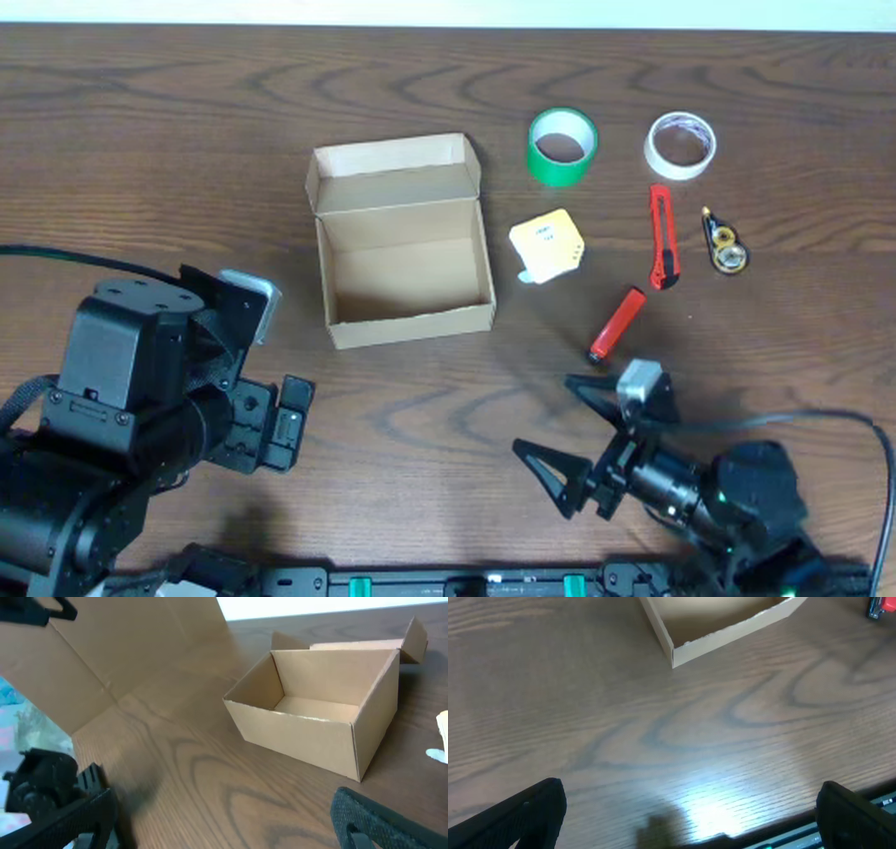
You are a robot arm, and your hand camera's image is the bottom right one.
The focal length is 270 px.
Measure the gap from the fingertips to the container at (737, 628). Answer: 27.1 centimeters
